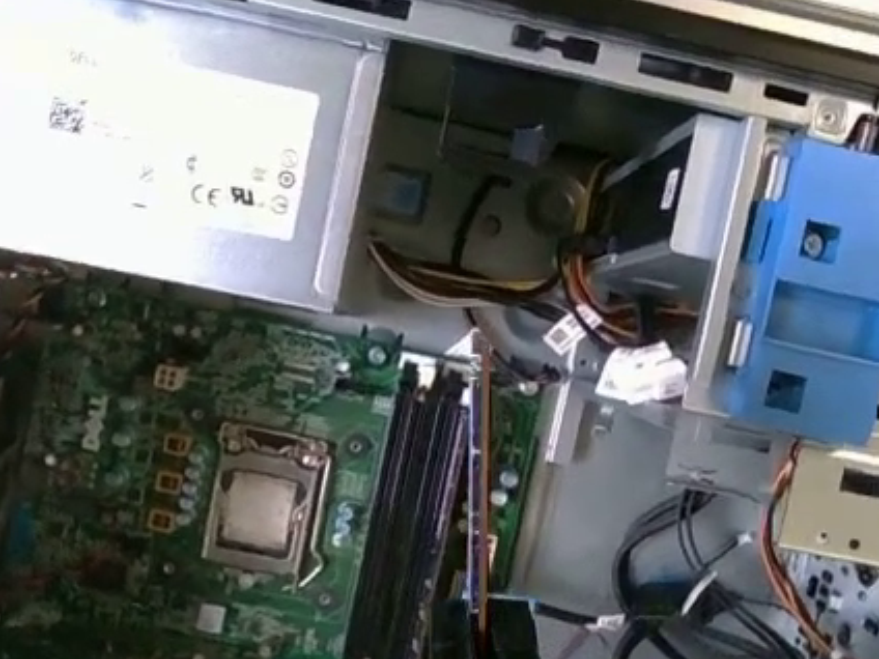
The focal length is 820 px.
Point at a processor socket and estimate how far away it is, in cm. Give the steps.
Pixel: (272, 475)
Edges: (258, 571), (277, 432)
Span in pixels = √((277 − 258)² + (571 − 432)²) = 140 px
True span ≈ 6.6 cm
Depth = focal length × true span / span in pixels = 820 × 6.6 / 140 = 38.7 cm
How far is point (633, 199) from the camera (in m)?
0.29
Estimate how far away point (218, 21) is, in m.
0.23
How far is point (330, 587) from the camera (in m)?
0.39
